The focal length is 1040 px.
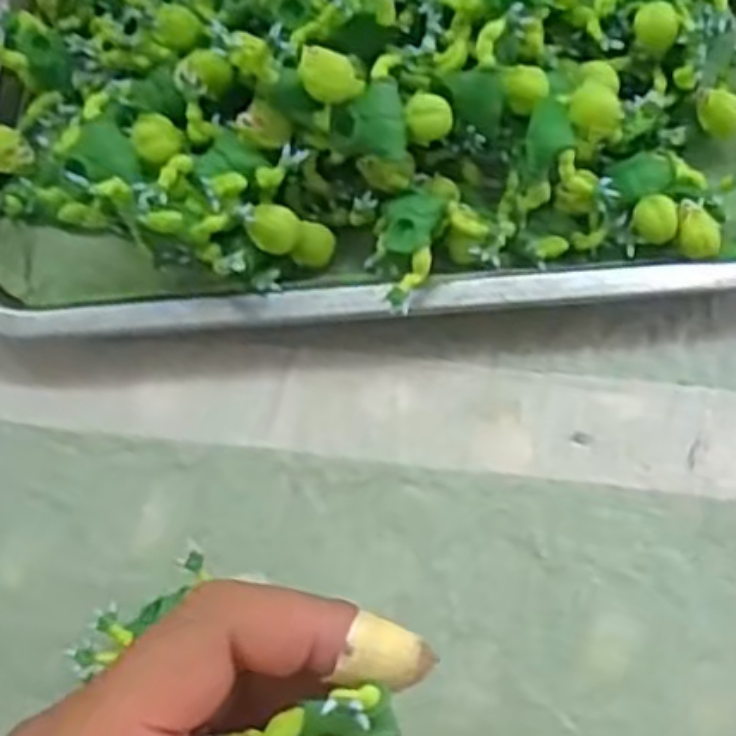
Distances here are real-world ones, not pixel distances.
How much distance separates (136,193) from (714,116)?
201 millimetres

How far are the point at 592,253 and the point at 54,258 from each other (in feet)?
0.673

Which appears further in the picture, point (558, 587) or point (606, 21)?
point (606, 21)

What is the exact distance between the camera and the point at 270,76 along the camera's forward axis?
34.9 cm

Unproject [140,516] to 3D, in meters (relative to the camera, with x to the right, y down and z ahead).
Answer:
(-0.077, 0.052, 0.373)

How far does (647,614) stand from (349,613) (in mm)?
130

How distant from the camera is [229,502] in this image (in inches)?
14.46

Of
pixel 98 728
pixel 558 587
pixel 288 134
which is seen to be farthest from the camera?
pixel 288 134

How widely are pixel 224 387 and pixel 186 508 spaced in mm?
45

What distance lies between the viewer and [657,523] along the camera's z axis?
337 mm

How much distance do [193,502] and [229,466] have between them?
0.057 feet

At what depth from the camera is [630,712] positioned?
0.315 metres

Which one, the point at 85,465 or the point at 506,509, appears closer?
the point at 506,509

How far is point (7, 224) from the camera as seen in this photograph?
41.6cm

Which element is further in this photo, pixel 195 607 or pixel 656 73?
pixel 656 73

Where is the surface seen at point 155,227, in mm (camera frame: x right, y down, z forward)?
(-67, -45, 354)

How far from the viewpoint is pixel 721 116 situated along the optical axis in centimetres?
36.5

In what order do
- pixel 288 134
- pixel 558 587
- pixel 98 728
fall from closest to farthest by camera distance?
pixel 98 728, pixel 558 587, pixel 288 134

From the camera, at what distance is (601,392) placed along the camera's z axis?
360 mm

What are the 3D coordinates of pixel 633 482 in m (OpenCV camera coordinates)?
(0.090, 0.039, 0.344)

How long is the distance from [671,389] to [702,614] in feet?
0.261

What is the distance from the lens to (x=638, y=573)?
33.2 centimetres

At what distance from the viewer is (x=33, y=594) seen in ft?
1.227
